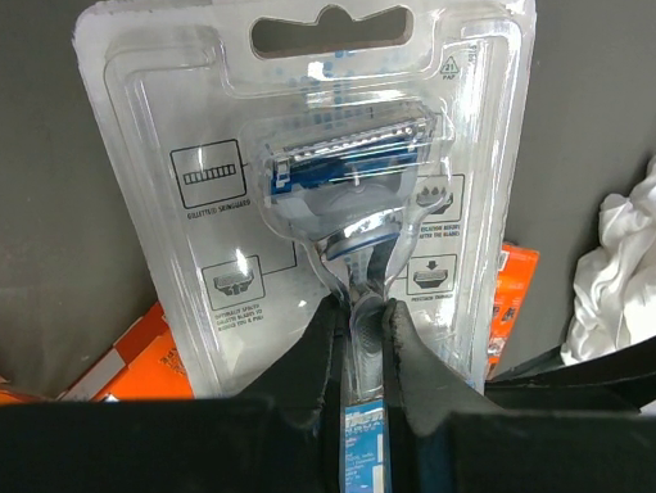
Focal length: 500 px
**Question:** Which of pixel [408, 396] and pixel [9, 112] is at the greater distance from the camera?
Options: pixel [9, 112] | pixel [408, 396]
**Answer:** pixel [9, 112]

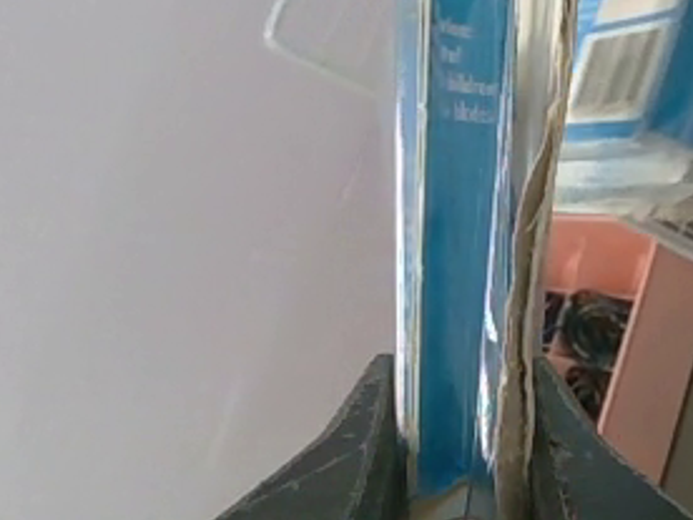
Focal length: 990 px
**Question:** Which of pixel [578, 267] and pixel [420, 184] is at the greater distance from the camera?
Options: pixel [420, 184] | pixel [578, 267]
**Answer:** pixel [578, 267]

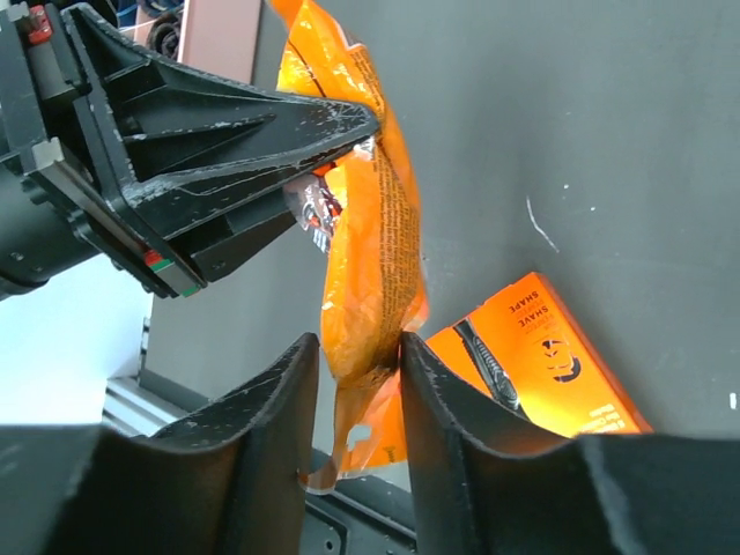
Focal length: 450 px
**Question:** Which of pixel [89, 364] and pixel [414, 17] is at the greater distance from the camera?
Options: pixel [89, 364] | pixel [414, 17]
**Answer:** pixel [89, 364]

